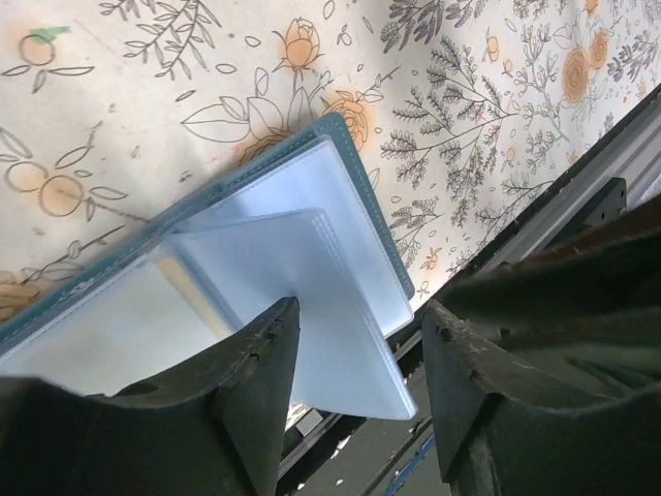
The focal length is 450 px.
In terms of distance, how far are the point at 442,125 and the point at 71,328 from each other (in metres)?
0.196

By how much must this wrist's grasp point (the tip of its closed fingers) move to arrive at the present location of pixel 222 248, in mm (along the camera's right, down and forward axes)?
(-45, -20, 1)

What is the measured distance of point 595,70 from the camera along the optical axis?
1.091ft

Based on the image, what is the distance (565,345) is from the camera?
12.1 cm

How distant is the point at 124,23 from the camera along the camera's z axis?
0.146 m

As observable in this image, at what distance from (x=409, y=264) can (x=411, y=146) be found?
64 mm

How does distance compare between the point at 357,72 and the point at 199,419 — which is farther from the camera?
the point at 357,72

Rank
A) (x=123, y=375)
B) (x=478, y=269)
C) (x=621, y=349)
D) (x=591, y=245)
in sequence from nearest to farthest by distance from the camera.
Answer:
(x=621, y=349), (x=591, y=245), (x=123, y=375), (x=478, y=269)

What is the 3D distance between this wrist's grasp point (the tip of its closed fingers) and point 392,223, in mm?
92

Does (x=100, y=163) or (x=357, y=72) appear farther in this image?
(x=357, y=72)

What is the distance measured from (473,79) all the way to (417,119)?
51 mm

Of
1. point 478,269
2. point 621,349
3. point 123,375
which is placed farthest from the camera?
point 478,269

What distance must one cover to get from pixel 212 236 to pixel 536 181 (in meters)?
0.250

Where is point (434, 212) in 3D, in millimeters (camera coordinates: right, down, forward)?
(59, -20, 249)

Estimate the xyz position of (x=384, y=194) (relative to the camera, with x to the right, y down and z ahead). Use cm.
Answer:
(2.8, -2.7, 22.4)

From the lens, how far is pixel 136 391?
0.075 metres

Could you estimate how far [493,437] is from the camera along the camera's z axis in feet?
0.217

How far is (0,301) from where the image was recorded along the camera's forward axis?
140 mm

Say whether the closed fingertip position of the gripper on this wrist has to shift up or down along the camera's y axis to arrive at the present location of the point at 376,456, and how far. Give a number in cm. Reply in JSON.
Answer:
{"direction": "down", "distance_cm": 10.2}

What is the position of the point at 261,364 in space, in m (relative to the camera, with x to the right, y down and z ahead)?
(-0.015, 0.025, 0.098)

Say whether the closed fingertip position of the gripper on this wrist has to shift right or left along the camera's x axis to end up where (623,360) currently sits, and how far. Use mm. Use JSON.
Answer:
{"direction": "right", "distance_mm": 72}

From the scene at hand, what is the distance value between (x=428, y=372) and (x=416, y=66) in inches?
6.22

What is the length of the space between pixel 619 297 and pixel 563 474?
12.1 centimetres

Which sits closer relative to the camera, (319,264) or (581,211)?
(319,264)

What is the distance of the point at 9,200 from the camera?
0.450 feet

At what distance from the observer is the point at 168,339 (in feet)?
0.560

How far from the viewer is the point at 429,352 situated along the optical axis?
131 mm
